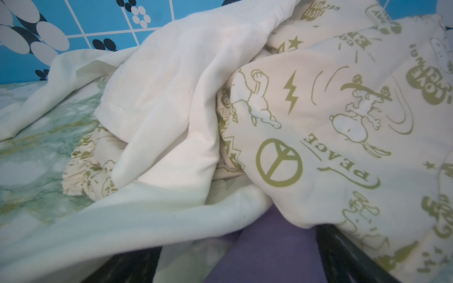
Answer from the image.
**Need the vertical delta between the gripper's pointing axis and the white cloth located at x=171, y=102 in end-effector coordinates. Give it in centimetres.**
Estimate: 5.0 cm up.

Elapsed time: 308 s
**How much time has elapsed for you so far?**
308 seconds have elapsed.

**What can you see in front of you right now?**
I see a heap of rumpled fabric, including a plain white cloth, a cream cloth printed with olive-green cartoons and something purple below, on a green marble-patterned surface with a blue patterned backdrop.

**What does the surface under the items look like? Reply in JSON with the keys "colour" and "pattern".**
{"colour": "green and white", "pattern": "marbled"}

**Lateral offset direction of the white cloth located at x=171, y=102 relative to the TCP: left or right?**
The answer is left.

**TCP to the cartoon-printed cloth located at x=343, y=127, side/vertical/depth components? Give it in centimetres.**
About 8.5 cm to the right, 3.7 cm up and 5.3 cm forward.

